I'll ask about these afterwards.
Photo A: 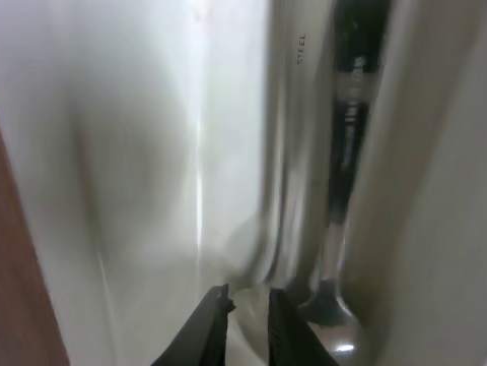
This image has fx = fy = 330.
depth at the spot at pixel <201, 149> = 12 centimetres
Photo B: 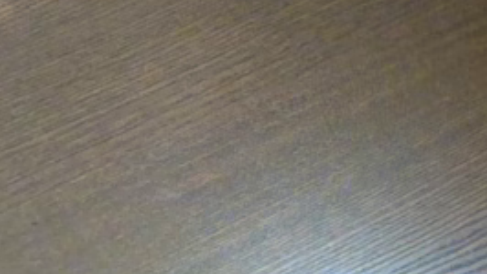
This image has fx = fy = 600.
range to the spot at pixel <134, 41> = 36 centimetres
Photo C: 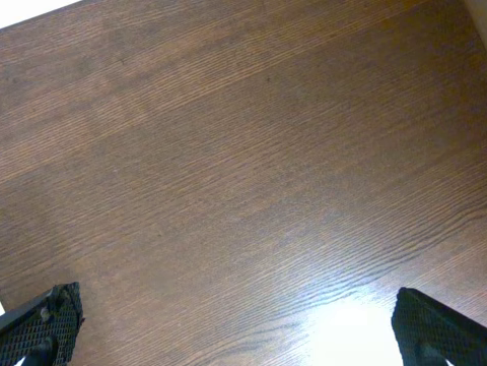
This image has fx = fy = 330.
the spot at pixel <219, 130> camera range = 36 centimetres
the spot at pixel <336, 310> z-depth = 37 centimetres
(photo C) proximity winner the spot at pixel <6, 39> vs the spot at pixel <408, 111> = The spot at pixel <6, 39>
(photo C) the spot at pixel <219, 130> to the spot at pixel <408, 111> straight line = 23 centimetres
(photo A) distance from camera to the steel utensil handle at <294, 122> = 10 centimetres
